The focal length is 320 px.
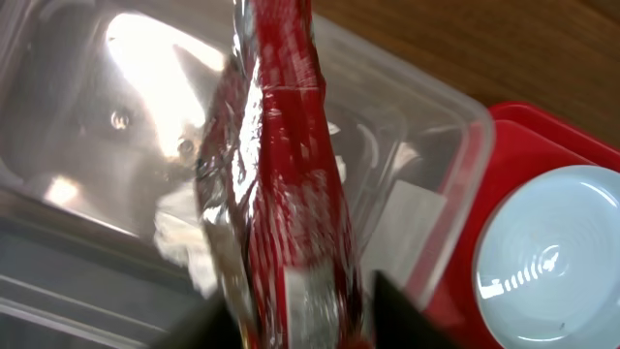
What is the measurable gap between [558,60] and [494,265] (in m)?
0.19

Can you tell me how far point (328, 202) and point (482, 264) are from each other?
0.865 ft

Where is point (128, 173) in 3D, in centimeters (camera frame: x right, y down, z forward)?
(-14.0, -0.2, 24.0)

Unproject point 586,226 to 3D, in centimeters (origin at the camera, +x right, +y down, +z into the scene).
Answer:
(25.4, 4.7, 28.6)

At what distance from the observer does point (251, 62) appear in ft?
0.27

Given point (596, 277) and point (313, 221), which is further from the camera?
point (596, 277)

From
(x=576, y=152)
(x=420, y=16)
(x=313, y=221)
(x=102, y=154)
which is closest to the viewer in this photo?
(x=313, y=221)

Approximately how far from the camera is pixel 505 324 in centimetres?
29.0

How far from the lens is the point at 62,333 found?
0.25m

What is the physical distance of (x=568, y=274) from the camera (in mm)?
293

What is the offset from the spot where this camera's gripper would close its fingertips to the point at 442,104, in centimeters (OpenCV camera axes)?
(7.1, -7.2, 7.1)

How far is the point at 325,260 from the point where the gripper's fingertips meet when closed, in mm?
23

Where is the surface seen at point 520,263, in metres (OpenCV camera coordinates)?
(0.194, 0.081, 0.287)

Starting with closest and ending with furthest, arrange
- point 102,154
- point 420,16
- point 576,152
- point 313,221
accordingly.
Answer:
point 313,221 < point 102,154 < point 420,16 < point 576,152

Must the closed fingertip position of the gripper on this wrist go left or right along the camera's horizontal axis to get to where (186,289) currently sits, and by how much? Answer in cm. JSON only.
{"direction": "left", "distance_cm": 10.0}

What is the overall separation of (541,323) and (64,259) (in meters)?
0.42

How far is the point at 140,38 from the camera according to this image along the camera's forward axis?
23.1cm

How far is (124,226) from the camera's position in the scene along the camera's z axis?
24.3 cm

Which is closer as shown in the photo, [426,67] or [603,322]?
[426,67]

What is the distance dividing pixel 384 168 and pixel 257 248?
0.652 feet

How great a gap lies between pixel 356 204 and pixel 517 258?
6.37 inches

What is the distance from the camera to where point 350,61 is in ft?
0.55

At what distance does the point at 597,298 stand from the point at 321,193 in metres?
0.36

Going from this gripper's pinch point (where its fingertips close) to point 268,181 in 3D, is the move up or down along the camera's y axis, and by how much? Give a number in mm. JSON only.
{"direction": "up", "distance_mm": 32}

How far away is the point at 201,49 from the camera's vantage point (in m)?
0.24

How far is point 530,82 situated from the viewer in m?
0.28

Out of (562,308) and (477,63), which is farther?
(562,308)
